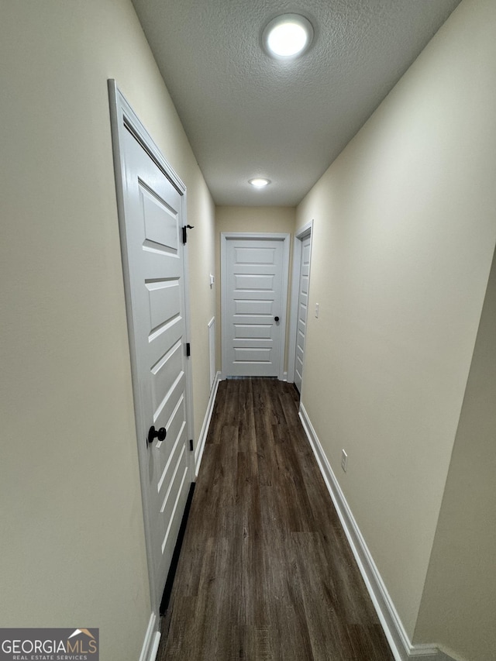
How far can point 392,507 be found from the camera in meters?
1.13

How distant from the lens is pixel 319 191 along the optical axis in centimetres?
235

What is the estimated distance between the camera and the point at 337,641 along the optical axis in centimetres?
110

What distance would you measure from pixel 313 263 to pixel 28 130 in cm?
234

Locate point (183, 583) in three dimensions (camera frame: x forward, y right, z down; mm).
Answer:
(1308, -333, 1300)

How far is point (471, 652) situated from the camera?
1.01 m

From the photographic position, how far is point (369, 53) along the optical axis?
1004 mm

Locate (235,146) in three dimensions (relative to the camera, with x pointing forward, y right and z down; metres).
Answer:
(1.76, -0.09, -1.27)

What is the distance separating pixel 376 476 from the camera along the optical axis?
1275mm

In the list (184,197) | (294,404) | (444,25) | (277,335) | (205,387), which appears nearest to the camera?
(444,25)

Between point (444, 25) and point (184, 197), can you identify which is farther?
point (184, 197)

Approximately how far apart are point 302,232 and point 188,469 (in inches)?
106

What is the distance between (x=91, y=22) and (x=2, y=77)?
444mm

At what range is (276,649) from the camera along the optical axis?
3.52 ft

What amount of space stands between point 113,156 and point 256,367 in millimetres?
3346

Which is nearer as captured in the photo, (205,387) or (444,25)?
(444,25)

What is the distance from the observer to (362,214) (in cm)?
152

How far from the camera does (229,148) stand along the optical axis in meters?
1.79

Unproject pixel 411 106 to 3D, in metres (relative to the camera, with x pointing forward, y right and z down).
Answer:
(1.06, 0.68, -0.94)

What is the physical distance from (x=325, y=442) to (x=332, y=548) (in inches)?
27.1

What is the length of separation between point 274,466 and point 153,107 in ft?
7.89

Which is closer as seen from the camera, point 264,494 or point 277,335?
point 264,494

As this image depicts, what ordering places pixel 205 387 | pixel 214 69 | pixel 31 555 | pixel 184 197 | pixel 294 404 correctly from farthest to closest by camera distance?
pixel 294 404, pixel 205 387, pixel 184 197, pixel 214 69, pixel 31 555
